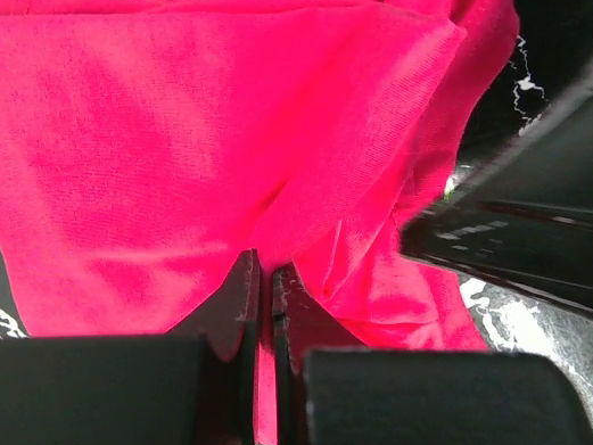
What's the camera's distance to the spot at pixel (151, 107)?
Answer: 16.7 centimetres
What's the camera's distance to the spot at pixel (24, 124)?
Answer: 16.8 centimetres
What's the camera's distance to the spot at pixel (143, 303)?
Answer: 20.3 centimetres
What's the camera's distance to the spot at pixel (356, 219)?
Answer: 17.9 centimetres
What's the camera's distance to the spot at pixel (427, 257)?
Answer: 16.1 centimetres
